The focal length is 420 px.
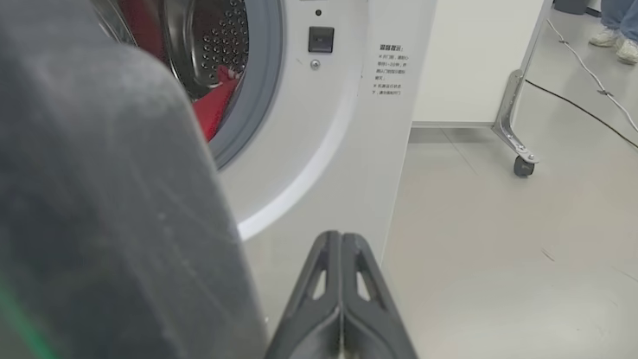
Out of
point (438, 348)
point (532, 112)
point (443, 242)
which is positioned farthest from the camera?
point (532, 112)

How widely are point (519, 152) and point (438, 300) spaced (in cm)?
56.4

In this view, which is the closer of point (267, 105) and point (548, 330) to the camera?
point (267, 105)

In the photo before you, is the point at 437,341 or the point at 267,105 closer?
the point at 267,105

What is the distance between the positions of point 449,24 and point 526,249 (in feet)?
1.831

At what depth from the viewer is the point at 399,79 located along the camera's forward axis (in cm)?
34.7

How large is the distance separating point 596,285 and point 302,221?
66.1cm

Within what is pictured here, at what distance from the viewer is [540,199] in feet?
3.191

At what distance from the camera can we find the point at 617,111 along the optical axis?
59.82 inches

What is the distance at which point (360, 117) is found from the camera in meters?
0.366

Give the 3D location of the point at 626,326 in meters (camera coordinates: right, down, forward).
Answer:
(0.547, 0.261, 0.689)

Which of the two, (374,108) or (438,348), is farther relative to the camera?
(438,348)

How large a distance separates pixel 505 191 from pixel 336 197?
70.3 cm

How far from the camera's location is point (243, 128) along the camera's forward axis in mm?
369

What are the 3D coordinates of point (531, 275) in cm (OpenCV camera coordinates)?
(40.1, 18.1, 75.9)

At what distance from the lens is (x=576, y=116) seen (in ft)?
4.688

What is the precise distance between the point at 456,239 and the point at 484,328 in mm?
207

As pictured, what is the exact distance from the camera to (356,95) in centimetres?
35.6

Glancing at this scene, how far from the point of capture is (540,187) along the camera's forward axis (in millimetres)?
1018

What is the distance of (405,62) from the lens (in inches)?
13.33

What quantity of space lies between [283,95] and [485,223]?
2.173 ft

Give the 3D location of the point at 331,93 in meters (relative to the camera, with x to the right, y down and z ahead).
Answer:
(0.011, -0.072, 0.357)

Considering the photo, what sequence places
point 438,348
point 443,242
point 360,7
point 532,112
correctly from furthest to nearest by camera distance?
1. point 532,112
2. point 443,242
3. point 438,348
4. point 360,7
